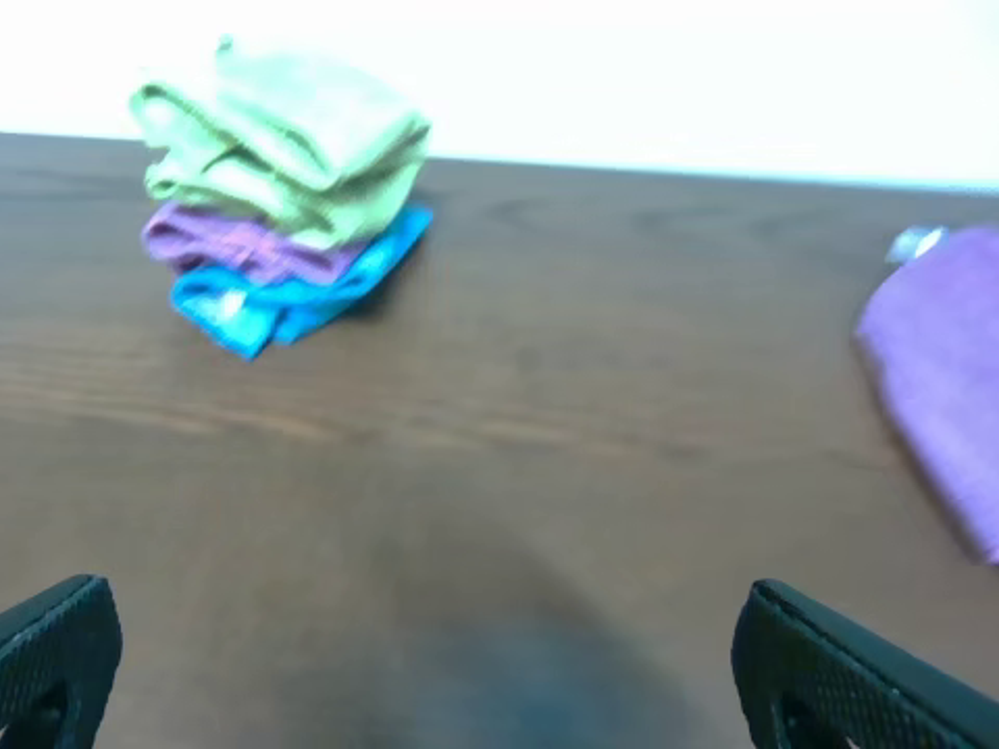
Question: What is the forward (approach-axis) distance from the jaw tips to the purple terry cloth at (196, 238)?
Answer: About 0.285 meters along the axis.

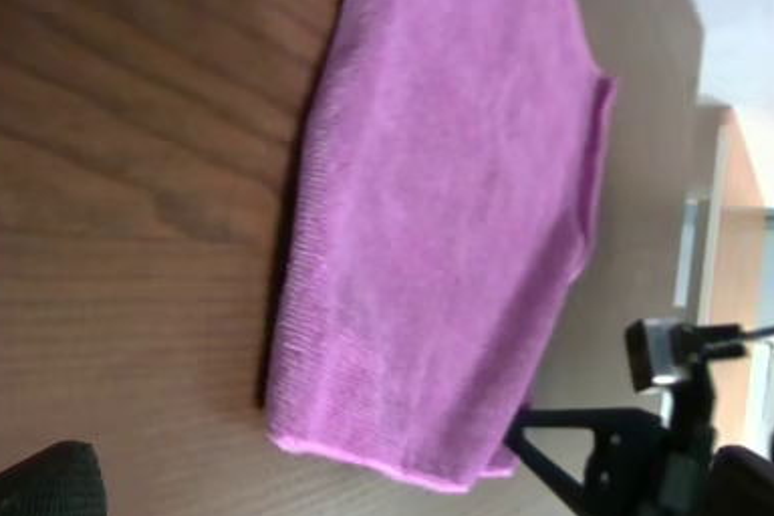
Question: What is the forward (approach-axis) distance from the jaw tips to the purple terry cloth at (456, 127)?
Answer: About 0.229 meters along the axis.

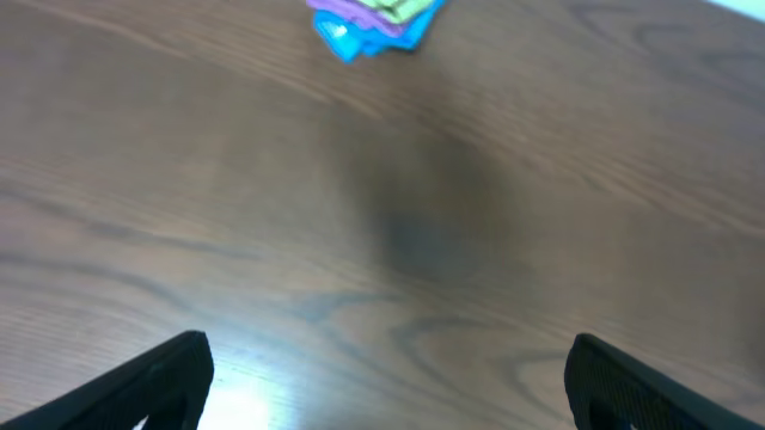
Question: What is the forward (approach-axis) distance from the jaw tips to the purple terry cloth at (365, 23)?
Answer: About 0.385 meters along the axis.

